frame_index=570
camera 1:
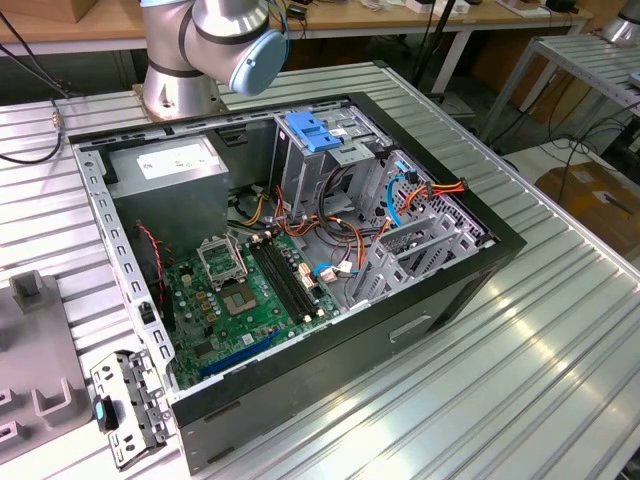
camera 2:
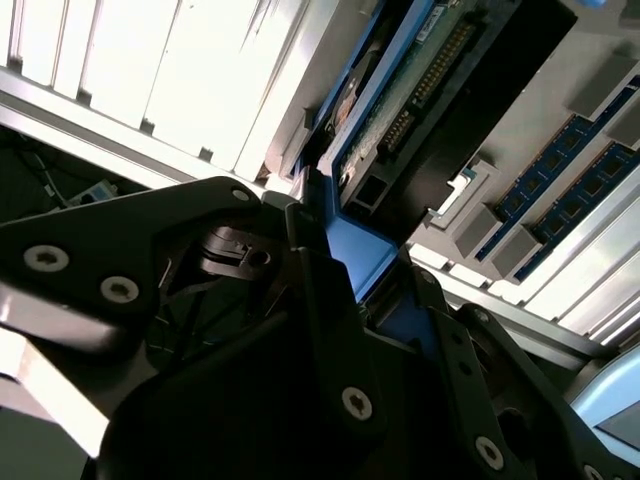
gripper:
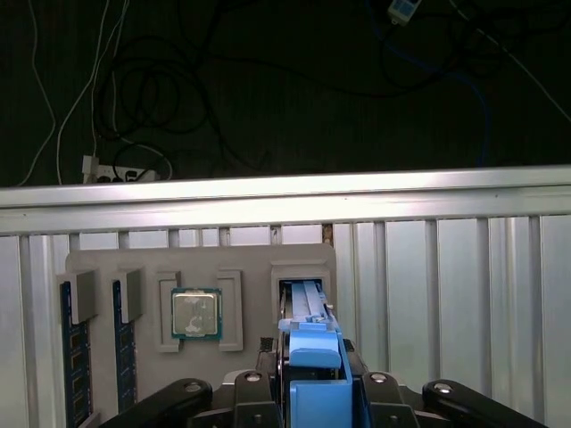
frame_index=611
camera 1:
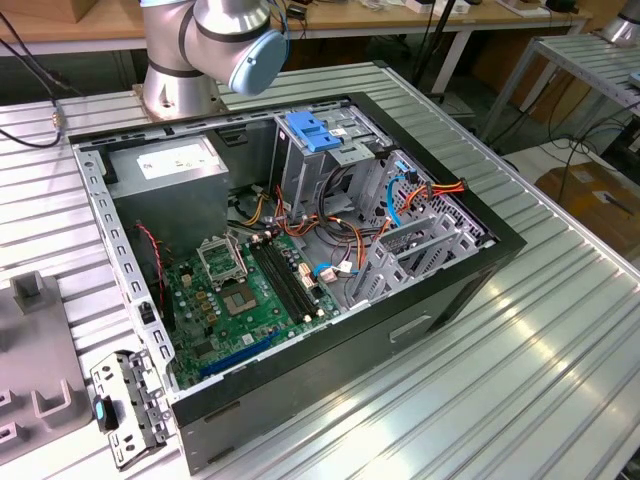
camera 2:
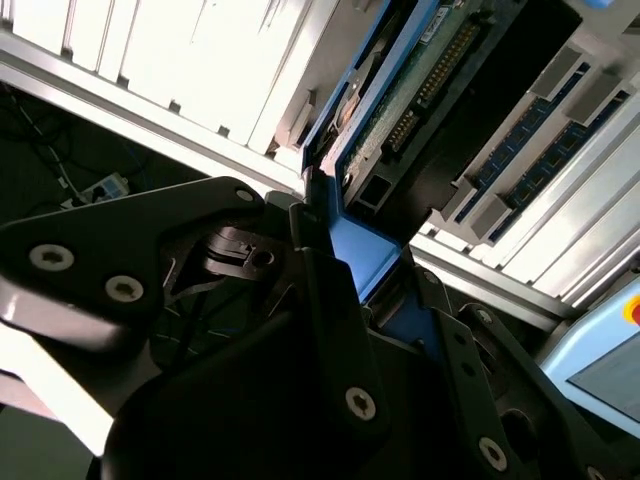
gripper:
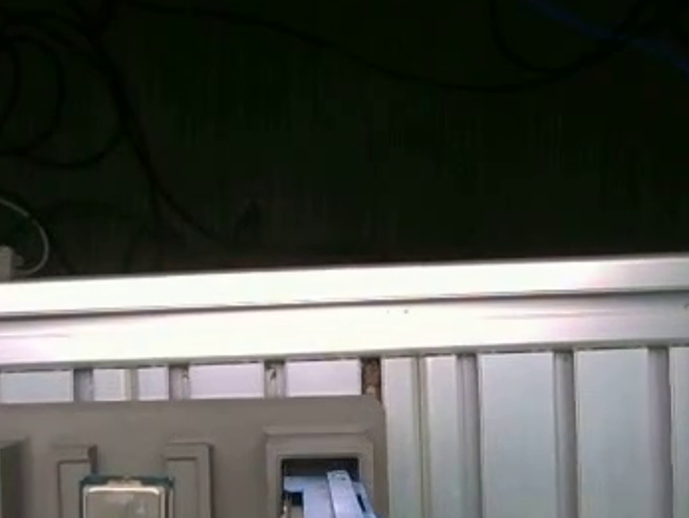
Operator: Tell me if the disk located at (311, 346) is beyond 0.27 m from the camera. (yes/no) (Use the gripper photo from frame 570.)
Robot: no
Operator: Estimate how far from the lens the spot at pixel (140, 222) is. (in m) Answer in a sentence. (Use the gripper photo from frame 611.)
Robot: The camera is separated from the spot at pixel (140, 222) by 1.156 m.
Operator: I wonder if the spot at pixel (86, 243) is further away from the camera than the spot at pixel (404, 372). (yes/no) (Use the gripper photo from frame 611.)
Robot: yes
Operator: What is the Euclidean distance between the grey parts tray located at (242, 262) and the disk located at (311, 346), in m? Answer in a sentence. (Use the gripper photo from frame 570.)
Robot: distance from the grey parts tray located at (242, 262) to the disk located at (311, 346) is roughly 0.148 m
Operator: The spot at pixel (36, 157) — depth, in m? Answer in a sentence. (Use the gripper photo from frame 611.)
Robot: Relative to the camera, the spot at pixel (36, 157) sits at a depth of 1.160 m.
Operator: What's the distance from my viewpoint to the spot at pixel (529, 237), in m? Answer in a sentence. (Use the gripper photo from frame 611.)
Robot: Relative to the camera, the spot at pixel (529, 237) sits at a depth of 1.192 m.
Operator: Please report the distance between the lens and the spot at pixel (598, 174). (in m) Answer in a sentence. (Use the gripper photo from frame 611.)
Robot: The z-distance from the camera to the spot at pixel (598, 174) is 1.207 m.
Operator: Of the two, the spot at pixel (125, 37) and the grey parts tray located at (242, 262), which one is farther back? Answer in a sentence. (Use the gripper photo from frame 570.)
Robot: Given the spot at pixel (125, 37) and the grey parts tray located at (242, 262), the farther one from the lens is the spot at pixel (125, 37).
